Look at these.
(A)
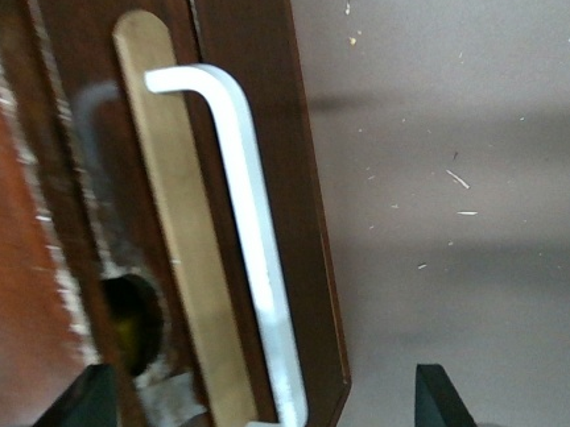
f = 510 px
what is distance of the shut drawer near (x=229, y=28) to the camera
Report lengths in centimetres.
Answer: 23.5
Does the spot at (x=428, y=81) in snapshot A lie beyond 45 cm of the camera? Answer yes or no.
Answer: No.
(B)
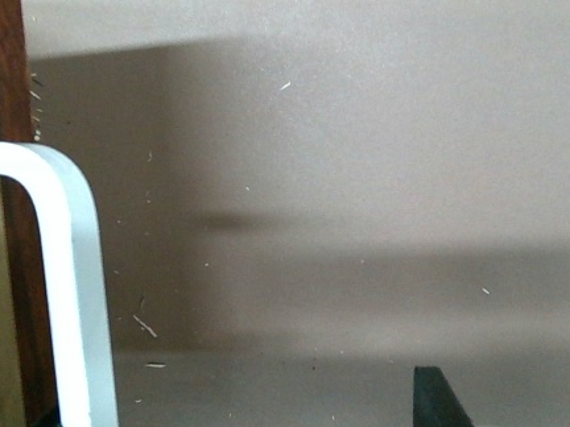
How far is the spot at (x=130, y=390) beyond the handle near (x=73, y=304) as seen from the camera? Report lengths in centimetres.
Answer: 18.2
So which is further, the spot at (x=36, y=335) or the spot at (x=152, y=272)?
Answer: spot at (x=152, y=272)
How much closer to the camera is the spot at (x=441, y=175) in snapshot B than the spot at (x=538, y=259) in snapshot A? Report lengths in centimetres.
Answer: 5.6
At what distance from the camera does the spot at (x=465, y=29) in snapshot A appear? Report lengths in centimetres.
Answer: 27.6
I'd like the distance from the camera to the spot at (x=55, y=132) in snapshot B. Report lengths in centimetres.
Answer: 28.2
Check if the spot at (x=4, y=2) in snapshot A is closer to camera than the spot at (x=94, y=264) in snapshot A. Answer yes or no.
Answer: Yes.
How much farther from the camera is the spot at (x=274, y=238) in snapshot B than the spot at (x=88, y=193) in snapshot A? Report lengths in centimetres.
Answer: 11.2
